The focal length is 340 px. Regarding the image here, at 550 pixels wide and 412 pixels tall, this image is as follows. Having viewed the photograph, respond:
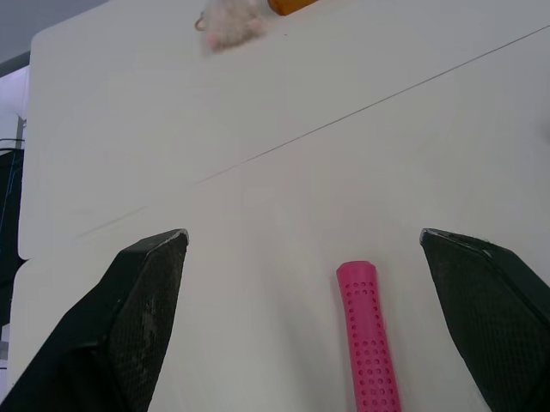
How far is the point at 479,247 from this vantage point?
77 mm

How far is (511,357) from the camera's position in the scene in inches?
2.46

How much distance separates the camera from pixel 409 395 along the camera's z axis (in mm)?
179

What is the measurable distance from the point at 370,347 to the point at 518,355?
13.3cm

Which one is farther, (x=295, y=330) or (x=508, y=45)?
(x=508, y=45)

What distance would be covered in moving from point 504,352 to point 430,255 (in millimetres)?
36

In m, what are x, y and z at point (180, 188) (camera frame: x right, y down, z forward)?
(-0.084, -0.017, 0.298)

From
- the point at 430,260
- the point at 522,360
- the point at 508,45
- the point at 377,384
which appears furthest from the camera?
the point at 508,45

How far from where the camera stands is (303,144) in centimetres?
28.9

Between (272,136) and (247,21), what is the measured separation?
188 millimetres

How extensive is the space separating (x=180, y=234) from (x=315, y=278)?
14.3 cm

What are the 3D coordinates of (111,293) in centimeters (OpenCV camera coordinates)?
(-3.0, 1.6, 6.2)

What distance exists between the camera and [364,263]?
20.6cm

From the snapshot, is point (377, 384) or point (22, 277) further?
point (22, 277)

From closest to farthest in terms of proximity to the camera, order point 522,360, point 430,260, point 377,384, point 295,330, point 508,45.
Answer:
point 522,360
point 430,260
point 377,384
point 295,330
point 508,45

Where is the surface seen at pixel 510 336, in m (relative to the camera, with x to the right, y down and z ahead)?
(0.044, 0.024, 0.063)

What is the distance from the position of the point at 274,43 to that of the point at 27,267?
0.333m

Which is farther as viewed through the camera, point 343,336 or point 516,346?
point 343,336

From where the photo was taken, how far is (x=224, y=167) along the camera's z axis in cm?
29.7

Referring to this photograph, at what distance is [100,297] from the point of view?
62 mm

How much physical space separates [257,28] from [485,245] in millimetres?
383

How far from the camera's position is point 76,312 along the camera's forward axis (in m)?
0.060

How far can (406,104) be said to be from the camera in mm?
285
